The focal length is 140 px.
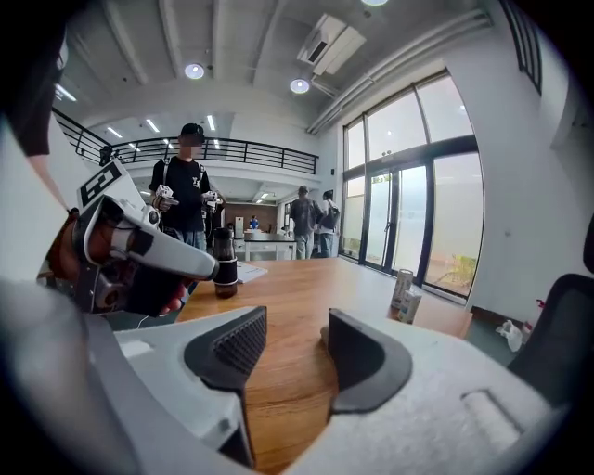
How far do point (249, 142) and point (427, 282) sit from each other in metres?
5.787

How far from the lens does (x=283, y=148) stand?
430.1cm

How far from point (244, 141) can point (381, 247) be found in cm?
494.9

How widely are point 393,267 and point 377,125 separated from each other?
3.581m

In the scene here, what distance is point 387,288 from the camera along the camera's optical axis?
601 mm

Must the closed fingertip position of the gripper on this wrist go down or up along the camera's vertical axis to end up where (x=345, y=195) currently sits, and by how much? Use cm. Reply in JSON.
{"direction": "up", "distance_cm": 138.3}

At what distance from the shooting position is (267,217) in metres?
7.269

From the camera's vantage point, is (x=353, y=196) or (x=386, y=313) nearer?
(x=386, y=313)

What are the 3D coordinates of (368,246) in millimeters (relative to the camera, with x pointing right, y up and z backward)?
(1749, -200, -3345)

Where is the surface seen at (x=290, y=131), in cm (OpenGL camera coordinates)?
(-28.7, 390.2, -438.2)

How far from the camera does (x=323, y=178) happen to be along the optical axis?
4.574 meters

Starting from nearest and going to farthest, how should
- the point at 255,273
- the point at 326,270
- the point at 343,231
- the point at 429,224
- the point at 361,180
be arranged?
the point at 255,273 < the point at 326,270 < the point at 429,224 < the point at 361,180 < the point at 343,231

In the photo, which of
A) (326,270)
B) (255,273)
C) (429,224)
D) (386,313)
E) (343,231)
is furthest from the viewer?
(343,231)

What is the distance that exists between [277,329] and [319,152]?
5.631 metres

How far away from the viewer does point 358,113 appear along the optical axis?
122.09 inches

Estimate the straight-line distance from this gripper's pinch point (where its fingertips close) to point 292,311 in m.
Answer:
0.370

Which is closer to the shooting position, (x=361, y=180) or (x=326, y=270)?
(x=326, y=270)

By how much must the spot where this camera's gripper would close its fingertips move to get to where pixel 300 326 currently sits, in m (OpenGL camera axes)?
(0.011, -0.193, -0.250)

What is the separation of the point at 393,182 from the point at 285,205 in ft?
16.648

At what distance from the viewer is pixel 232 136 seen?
374.0 centimetres

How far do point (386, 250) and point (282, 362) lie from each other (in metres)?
3.264

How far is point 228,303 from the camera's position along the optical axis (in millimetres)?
425

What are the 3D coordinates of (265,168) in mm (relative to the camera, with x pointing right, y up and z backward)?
(-1007, 2145, -3979)

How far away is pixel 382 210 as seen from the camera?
9.592 ft

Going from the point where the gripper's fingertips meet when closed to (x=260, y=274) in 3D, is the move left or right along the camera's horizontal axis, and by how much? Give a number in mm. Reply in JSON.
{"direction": "left", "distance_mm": 195}

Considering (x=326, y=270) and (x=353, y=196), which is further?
(x=353, y=196)

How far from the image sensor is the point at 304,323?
37.2 centimetres
